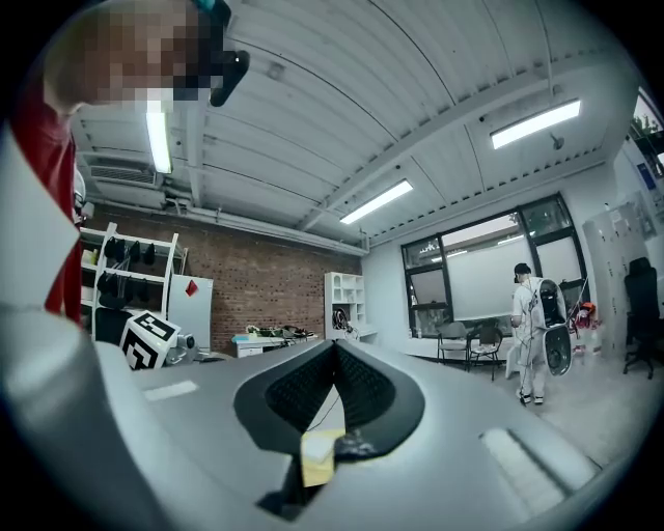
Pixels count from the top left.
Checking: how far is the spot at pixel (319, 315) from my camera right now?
10.2ft from the camera.
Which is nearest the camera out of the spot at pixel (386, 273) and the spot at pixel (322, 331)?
The spot at pixel (322, 331).
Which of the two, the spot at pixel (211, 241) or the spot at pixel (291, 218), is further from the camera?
The spot at pixel (291, 218) lies farther out.
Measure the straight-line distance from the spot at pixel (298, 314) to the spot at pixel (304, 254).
Estimated: 4.0ft.
